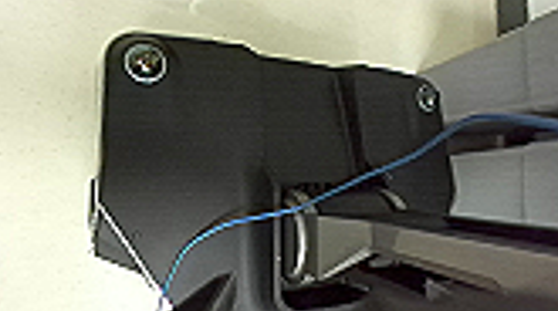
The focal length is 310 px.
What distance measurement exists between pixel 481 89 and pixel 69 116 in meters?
0.994

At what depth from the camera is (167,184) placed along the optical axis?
0.414 metres

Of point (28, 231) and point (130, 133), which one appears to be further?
point (28, 231)

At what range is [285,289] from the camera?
0.472 m

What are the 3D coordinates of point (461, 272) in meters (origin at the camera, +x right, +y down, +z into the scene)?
(0.140, 0.090, 0.236)

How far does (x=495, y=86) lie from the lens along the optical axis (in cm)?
79.1

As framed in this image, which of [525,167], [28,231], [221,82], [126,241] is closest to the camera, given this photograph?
[126,241]

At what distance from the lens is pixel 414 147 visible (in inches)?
23.96

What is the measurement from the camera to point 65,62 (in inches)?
25.02

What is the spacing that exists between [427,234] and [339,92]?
15.38 inches

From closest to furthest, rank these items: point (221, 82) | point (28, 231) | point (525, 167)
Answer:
point (221, 82) < point (28, 231) < point (525, 167)

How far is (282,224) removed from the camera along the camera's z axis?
1.333 ft

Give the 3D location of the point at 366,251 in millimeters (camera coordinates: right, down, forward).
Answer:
(92, 102, 323)

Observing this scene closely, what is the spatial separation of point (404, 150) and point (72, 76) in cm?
69.3

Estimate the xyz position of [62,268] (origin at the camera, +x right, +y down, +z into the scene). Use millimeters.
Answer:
(-426, 223, 600)

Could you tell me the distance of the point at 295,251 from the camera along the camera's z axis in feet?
1.279

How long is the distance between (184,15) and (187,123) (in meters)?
0.428

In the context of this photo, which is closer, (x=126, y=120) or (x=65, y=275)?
(x=126, y=120)

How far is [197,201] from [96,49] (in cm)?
47.1

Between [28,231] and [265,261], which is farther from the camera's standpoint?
[28,231]

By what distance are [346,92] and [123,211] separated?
0.432 meters

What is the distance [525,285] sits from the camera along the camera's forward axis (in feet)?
0.634

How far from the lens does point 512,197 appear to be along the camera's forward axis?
0.713 metres
